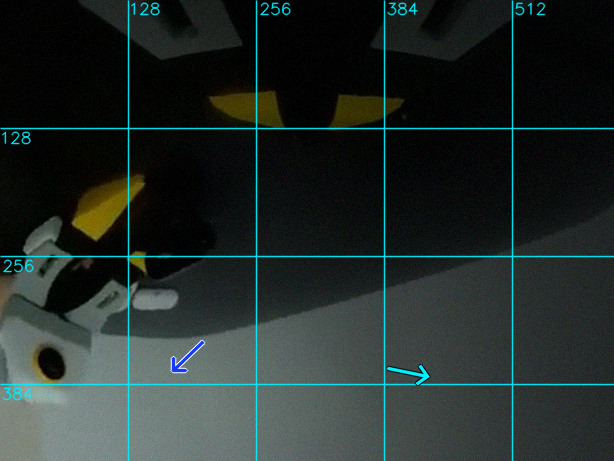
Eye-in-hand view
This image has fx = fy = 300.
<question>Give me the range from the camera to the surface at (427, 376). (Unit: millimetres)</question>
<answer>About 557 millimeters</answer>
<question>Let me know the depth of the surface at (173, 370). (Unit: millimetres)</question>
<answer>About 707 millimeters</answer>
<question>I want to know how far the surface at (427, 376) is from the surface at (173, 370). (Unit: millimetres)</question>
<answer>About 658 millimeters</answer>
